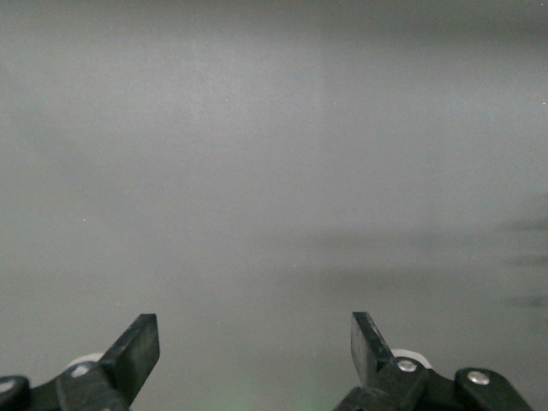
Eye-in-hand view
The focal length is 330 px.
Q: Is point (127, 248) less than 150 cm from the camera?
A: yes
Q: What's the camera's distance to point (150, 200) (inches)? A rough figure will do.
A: approx. 23 in
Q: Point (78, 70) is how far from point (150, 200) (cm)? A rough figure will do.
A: approx. 25 cm
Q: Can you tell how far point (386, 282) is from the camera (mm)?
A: approx. 615 mm
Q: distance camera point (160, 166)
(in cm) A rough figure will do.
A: approx. 58 cm
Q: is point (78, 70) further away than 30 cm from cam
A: yes
